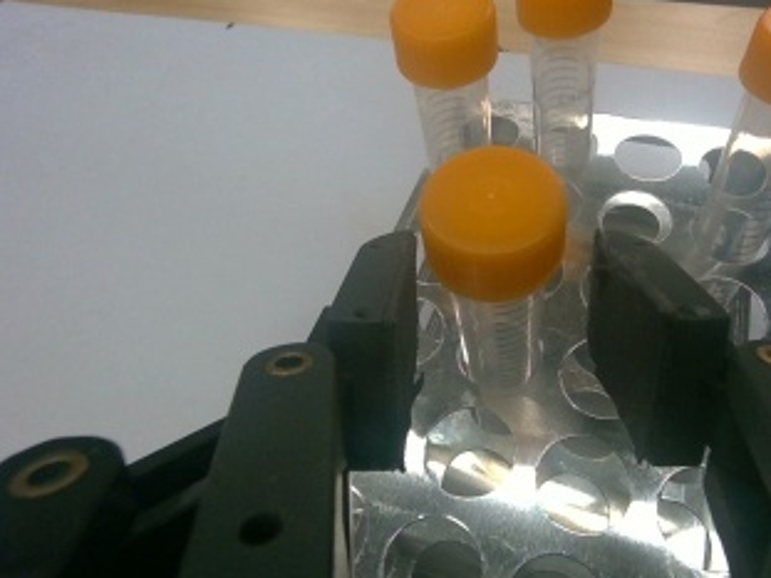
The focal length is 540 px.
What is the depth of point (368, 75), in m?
0.31
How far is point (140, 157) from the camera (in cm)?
28.6
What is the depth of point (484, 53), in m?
0.10
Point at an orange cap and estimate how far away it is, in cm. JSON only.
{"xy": [494, 204], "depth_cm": 7.2}
